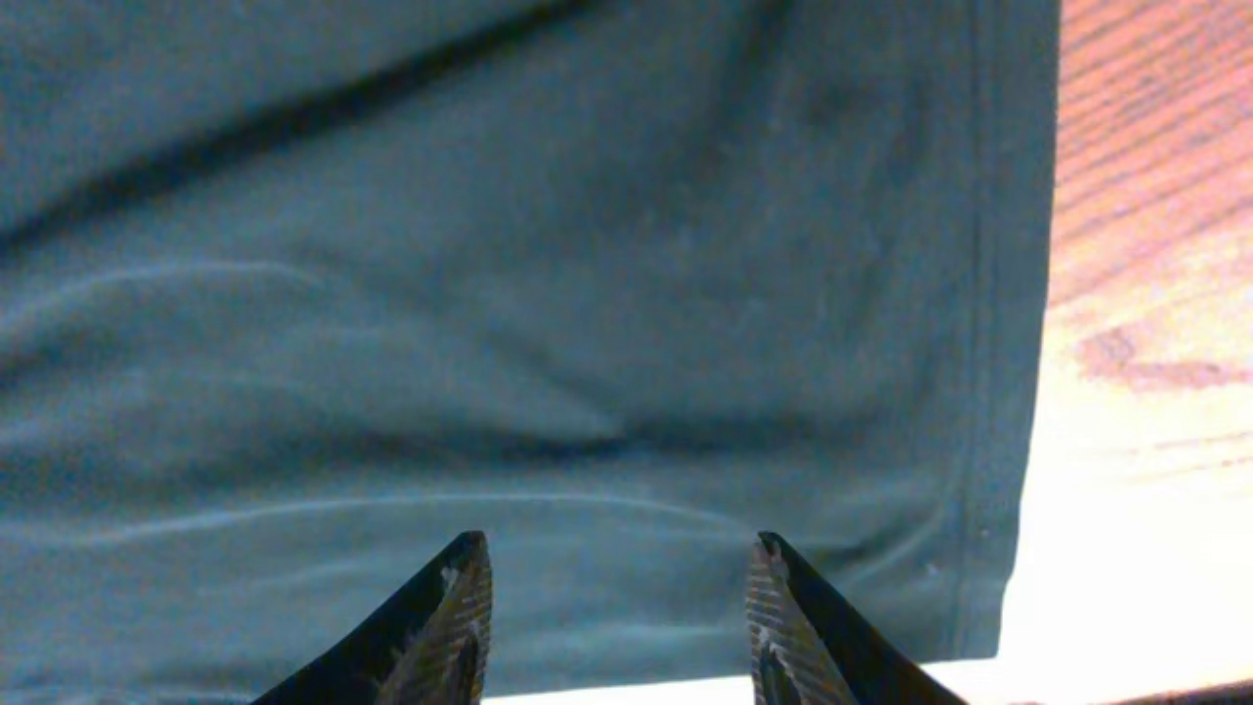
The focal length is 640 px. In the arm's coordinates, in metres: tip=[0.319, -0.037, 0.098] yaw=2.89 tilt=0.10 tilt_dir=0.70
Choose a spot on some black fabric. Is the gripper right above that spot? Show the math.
Black fabric: pixel (558, 275)
Going straight down, the gripper lands at: (643, 288)
Error right in the picture ≈ -0.026 m
Error up in the picture ≈ 0.004 m
Picture right, in the arm's axes = (cos(yaw), sin(yaw)) = (cos(2.89), sin(2.89)) = (-0.969, 0.249)
Picture up, in the arm's axes = (-sin(yaw), cos(yaw)) = (-0.249, -0.969)
Move = error right * picture right + error up * picture up = -0.026 * (-0.969, 0.249) + 0.004 * (-0.249, -0.969) = (0.024, -0.010) m
New position = tip + move = (0.319, -0.037) + (0.024, -0.010) = (0.343, -0.047) m
Length of the move = sqrt(0.024^2 + (-0.010)^2) = 0.026 m
Lined up (within 0.02 m)? 0.026 >= 0.02, so no
